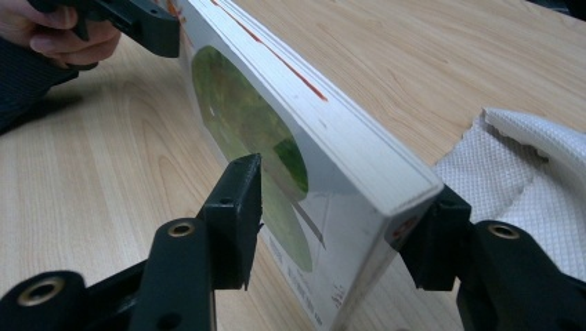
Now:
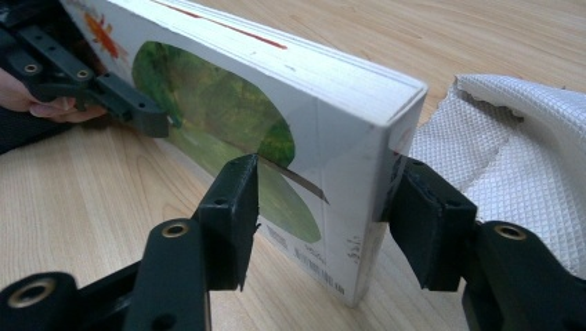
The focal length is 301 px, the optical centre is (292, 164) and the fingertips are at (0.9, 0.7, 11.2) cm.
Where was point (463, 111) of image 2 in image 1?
[487, 143]
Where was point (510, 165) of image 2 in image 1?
[534, 206]
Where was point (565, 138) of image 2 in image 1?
out of view
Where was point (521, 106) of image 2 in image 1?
[548, 148]
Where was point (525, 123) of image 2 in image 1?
[550, 165]
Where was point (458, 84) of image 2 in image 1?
[485, 117]
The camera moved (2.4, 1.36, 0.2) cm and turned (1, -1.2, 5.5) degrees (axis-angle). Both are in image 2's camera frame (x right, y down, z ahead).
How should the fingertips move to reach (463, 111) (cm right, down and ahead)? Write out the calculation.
Match in image 1: (487, 143)
Lens distortion: small
With the camera's turn undone = (487, 143) rotated by (-1, 1.2, -5.5) degrees = (493, 129)
Parallax in x = 493 - 463 = 30 px
Pixels from centre = 493 - 292 = 201 px
Depth = (focal length · move right - pixels from centre · move ahead) / parallax = (301 · 2.4 - 201 · 0.2) / 30 = (722.4 - 40.2) / 30 = 682.2 / 30 = 22.7 cm
Right of the camera = (x - centre x) · depth / focal length = (463 - 292) · 22.7 / 301 = 12.9 cm
Down from the camera = (y - centre y) · depth / focal length = (111 - 164) · 22.7 / 301 = -4.0 cm
From the fingertips = (right, down, depth) - fingertips = (12.9, -4.0, 22.7) - (0.9, 0.7, 11.2) = (12.0, -4.7, 11.5) cm
Would closing now pinch that exact spot? no
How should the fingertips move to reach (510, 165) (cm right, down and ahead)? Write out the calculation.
Match in image 1: (534, 206)
Lens distortion: small
With the camera's turn undone = (534, 206) rotated by (-1, 1.2, -5.5) degrees = (548, 188)
Parallax in x = 548 - 510 = 38 px
Pixels from centre = 548 - 292 = 256 px
Depth = (focal length · move right - pixels from centre · move ahead) / parallax = (301 · 2.4 - 256 · 0.2) / 38 = (722.4 - 51.2) / 38 = 671.2 / 38 = 17.7 cm
Right of the camera ≈ 13.0 cm
Down from the camera ≈ 0.1 cm
From the fingertips = (right, down, depth) - fingertips = (13.0, 0.1, 17.7) - (0.9, 0.7, 11.2) = (12.1, -0.6, 6.5) cm
Would closing now pinch that exact spot? no
